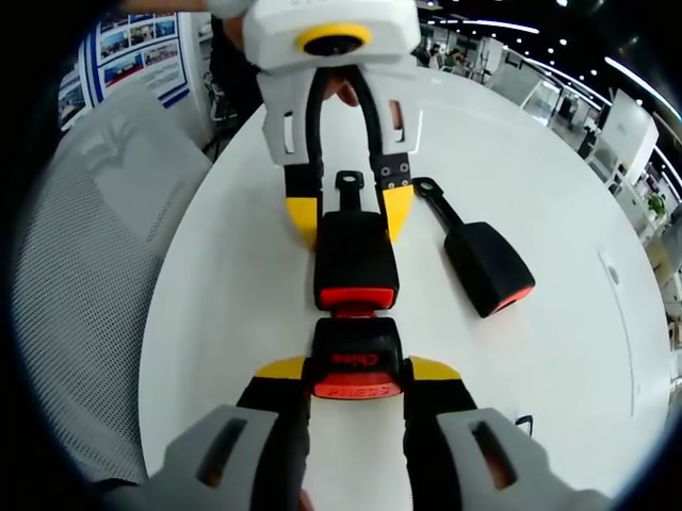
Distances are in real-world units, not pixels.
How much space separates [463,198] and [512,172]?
0.523 ft

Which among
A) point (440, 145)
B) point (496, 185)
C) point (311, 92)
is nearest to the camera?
point (311, 92)

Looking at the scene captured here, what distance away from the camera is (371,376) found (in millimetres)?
100

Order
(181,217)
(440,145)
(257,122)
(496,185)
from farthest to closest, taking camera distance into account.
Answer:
(257,122)
(440,145)
(496,185)
(181,217)

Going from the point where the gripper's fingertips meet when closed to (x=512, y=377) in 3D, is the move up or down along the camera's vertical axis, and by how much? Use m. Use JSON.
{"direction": "down", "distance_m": 0.024}

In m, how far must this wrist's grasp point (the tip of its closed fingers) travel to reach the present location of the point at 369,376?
0.03

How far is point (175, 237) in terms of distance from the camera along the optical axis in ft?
0.59

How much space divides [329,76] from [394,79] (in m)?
0.04

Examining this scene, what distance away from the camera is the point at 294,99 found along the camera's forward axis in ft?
0.34

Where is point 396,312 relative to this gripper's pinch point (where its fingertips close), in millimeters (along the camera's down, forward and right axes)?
(-27, 22, 28)

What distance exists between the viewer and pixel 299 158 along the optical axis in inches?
4.98

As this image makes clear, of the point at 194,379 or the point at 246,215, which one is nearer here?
the point at 194,379

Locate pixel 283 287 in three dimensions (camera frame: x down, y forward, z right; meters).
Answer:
(0.019, 0.156, -0.046)

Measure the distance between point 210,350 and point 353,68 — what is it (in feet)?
0.67

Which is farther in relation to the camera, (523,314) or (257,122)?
(257,122)

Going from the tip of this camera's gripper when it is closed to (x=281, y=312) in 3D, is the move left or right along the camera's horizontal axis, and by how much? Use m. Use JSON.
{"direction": "left", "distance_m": 0.049}

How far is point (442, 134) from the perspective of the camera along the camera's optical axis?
1.031ft

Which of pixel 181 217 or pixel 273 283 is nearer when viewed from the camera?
pixel 273 283

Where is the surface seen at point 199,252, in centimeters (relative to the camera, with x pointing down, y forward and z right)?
(-0.7, 17.1, -13.3)

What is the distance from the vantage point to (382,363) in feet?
0.34

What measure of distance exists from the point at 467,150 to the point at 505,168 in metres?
0.07

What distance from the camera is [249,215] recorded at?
0.20m

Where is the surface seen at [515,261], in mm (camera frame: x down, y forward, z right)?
(0, 136, 125)

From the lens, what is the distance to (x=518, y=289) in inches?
4.88

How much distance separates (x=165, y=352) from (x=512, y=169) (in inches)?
19.15

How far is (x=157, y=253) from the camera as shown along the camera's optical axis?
18.3 centimetres

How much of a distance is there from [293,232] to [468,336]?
15.9 centimetres
